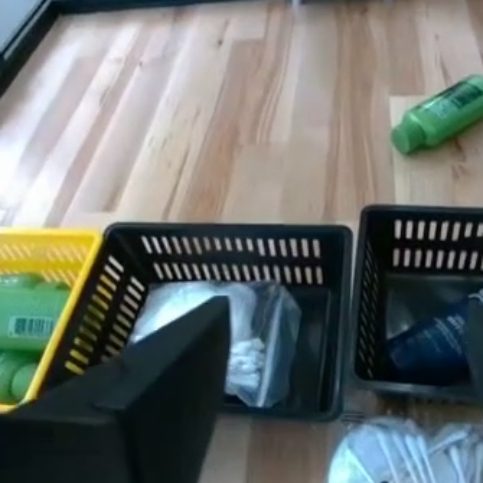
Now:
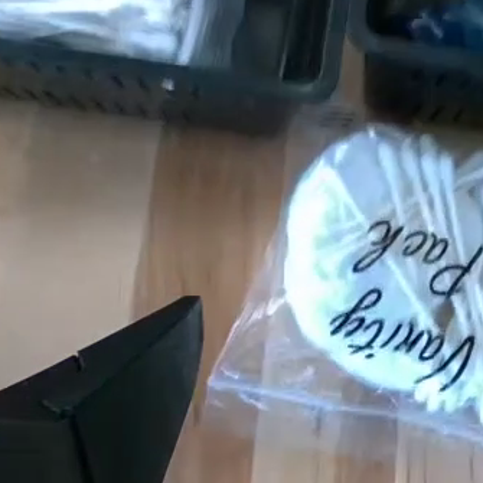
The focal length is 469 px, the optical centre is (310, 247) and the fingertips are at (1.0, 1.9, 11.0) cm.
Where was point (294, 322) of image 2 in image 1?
out of view
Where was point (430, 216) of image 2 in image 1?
[415, 476]
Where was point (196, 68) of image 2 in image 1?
[266, 407]
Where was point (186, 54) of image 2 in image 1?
[264, 387]
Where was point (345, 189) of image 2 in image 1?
[360, 464]
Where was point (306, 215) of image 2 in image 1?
[338, 481]
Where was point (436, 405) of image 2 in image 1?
out of view
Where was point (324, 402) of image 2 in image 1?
out of view
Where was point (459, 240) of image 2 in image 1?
out of view
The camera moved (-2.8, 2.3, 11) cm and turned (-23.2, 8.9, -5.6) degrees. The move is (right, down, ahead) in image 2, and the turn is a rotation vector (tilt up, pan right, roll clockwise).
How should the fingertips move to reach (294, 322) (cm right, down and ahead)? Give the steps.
In image 1: out of view, so can't triangulate
Estimated depth ≈ 13.5 cm
Right of the camera = (x − centre x) × depth ÷ focal length = (294 − 310) × 13.5 ÷ 469 = -0.5 cm
Down from the camera = (y − centre y) × depth ÷ focal length = (322 − 247) × 13.5 ÷ 469 = 2.2 cm
Offset = (right, down, depth) − fingertips = (-0.5, 2.2, 13.5) − (1.0, 1.9, 11.0) = (-1.5, 0.3, 2.5) cm
Would the fingertips close on that exact spot? no
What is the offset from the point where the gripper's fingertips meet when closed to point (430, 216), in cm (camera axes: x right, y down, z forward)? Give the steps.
In image 1: (415, 476)
Lens distortion: small
With the camera's turn undone = (415, 476) rotated by (23.2, -8.9, 5.6) degrees = (322, 273)
Parallax in x = 322 − 430 = -108 px
Pixels from centre = 322 − 310 = 12 px
Depth = (focal length × move right − pixels from centre × move ahead) ÷ parallax = (469 × (-2.8) − 12 × 11) ÷ (-108) = (-1313.2 − 132) ÷ (-108) = -1445.2 ÷ (-108) = 13.4 cm
Right of the camera = (x − centre x) × depth ÷ focal length = (430 − 310) × 13.4 ÷ 469 = 3.4 cm
Down from the camera = (y − centre y) × depth ÷ focal length = (216 − 247) × 13.4 ÷ 469 = -0.9 cm
Offset = (right, down, depth) − fingertips = (3.4, -0.9, 13.4) − (1.0, 1.9, 11.0) = (2.4, -2.8, 2.4) cm
Would the fingertips close on that exact spot? no
